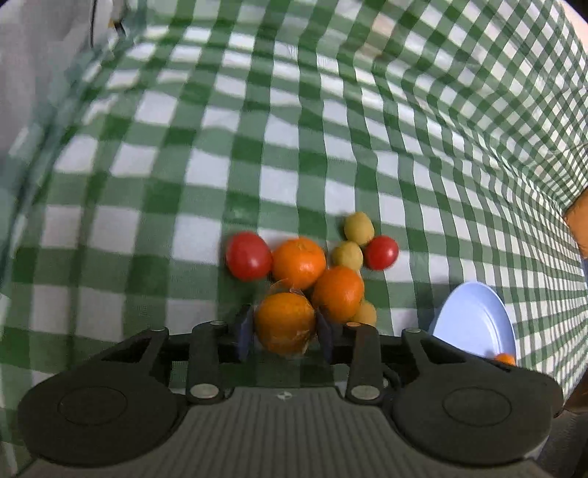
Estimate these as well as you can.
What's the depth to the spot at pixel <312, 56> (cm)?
31.8

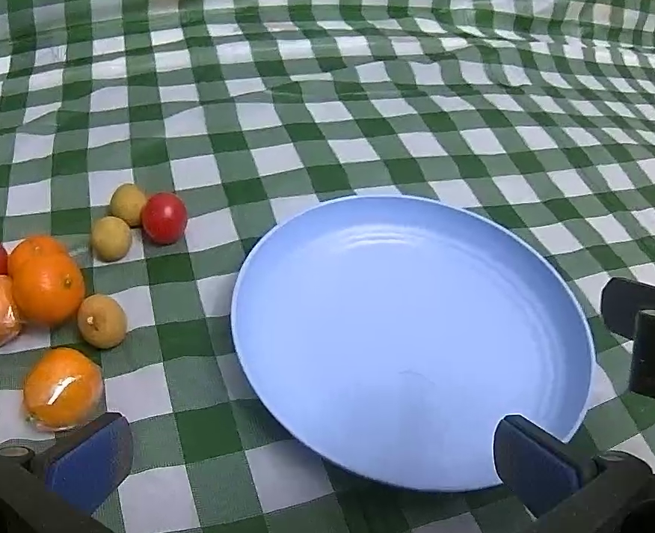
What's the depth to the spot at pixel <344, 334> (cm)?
30.0

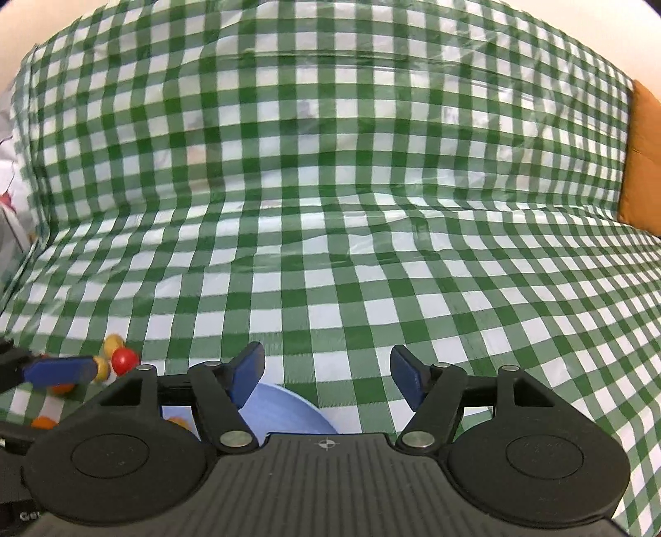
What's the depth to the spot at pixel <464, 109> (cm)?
44.3

